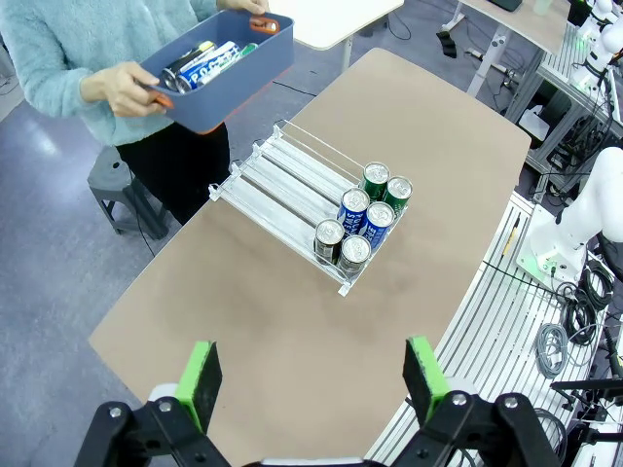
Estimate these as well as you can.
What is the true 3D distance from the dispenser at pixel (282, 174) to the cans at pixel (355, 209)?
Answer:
0.26m
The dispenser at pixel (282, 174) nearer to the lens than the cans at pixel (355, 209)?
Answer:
no
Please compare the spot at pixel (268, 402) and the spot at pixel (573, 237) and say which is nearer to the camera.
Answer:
the spot at pixel (268, 402)
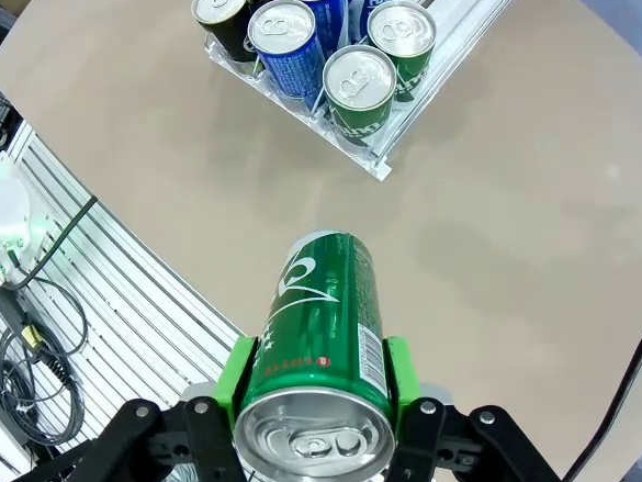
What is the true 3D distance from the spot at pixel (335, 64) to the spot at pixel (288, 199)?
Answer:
0.18m
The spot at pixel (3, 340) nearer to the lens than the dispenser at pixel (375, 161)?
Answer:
no
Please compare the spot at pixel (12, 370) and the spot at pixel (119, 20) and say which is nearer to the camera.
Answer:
the spot at pixel (119, 20)
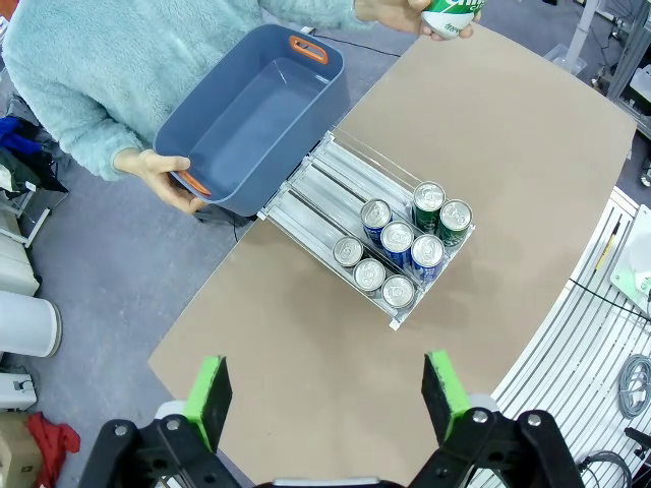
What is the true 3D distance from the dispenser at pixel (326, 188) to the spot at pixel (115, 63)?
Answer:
0.49m
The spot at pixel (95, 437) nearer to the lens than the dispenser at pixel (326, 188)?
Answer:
no
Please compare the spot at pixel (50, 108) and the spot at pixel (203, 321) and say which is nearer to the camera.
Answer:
the spot at pixel (50, 108)
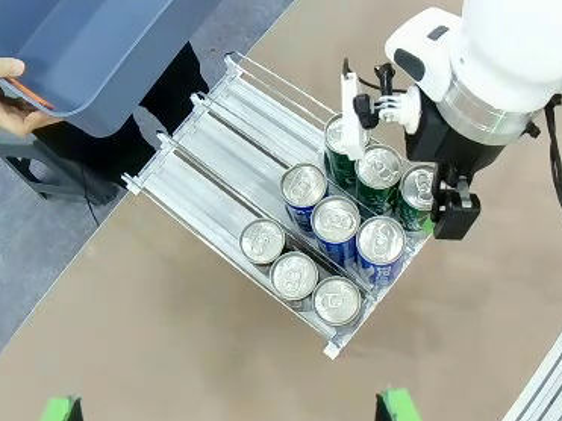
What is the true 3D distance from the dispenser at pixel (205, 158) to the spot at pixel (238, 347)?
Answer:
0.27m
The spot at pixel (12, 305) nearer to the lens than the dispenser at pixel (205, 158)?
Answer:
no
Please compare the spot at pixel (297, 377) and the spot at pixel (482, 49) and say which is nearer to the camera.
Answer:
the spot at pixel (482, 49)
